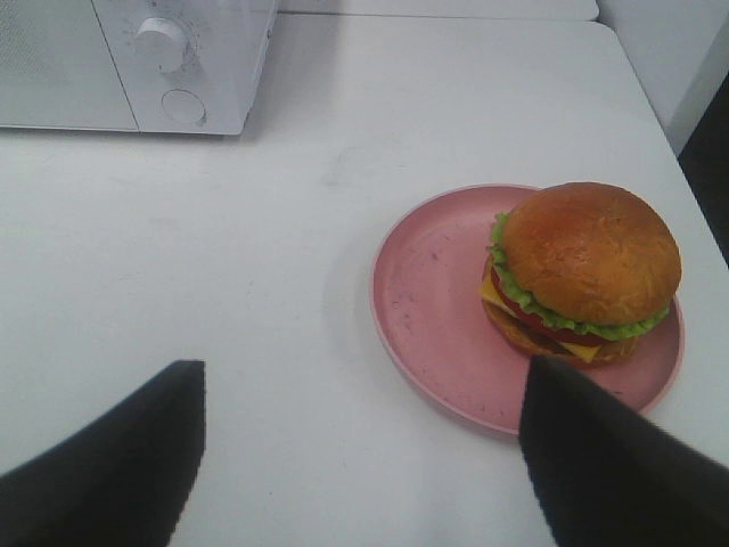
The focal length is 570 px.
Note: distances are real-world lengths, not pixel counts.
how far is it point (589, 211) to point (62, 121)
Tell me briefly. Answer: Around 17.4 in.
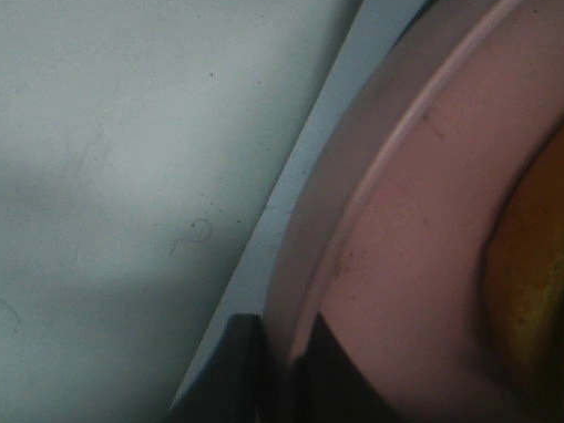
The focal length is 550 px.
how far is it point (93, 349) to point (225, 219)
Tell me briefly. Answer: Around 2.5 in.
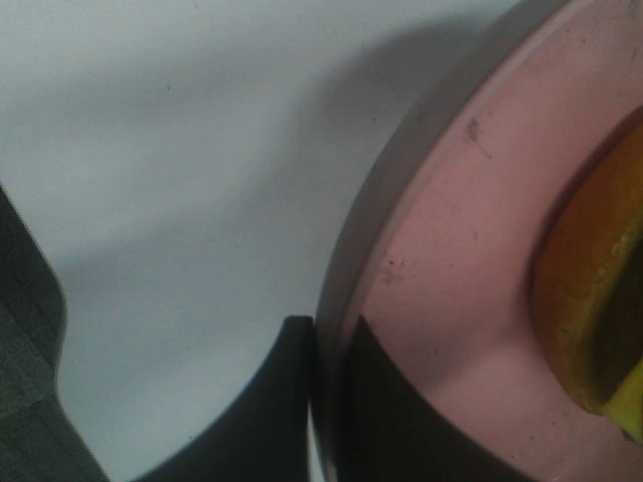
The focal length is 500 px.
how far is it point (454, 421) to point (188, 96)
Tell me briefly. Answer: Around 5.8 in.
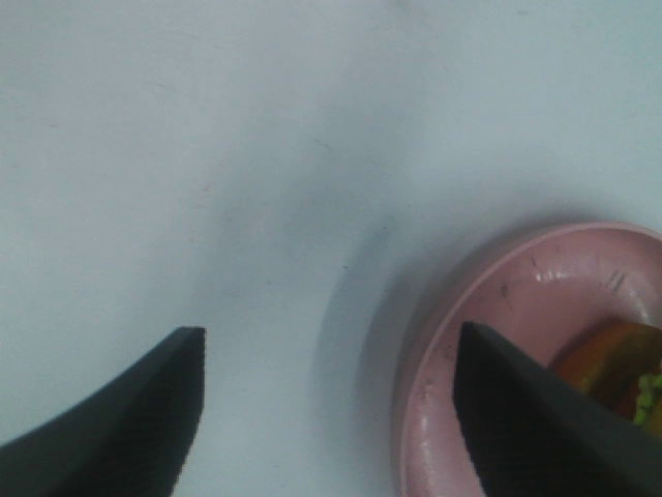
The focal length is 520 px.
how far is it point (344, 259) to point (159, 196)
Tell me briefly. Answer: Around 3.3 in.
